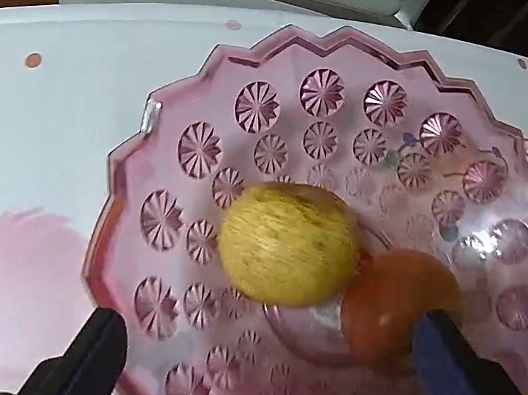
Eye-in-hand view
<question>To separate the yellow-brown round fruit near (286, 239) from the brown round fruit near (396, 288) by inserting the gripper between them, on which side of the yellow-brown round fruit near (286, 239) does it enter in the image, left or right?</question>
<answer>Right.</answer>
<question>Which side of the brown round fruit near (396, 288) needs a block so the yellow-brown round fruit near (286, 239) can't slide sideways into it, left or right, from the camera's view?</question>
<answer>Left.</answer>
